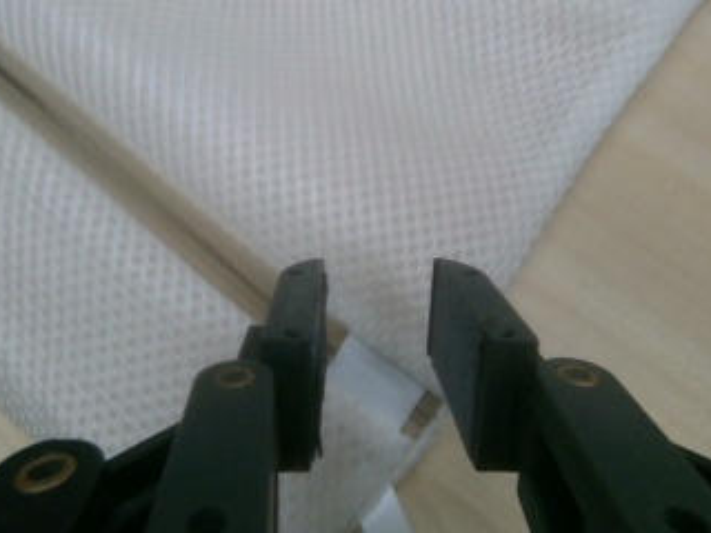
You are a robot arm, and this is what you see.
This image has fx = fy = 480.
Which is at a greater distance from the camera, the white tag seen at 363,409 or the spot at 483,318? white tag seen at 363,409
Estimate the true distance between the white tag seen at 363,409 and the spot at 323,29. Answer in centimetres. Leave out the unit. 13.0
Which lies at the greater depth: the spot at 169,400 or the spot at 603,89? spot at 603,89
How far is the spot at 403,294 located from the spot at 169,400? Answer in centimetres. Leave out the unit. 6.0
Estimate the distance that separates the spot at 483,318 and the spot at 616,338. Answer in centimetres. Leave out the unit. 8.8
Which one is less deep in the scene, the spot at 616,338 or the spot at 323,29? spot at 616,338
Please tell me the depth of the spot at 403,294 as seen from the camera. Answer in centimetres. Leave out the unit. 12.3
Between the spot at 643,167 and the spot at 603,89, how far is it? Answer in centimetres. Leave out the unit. 2.9
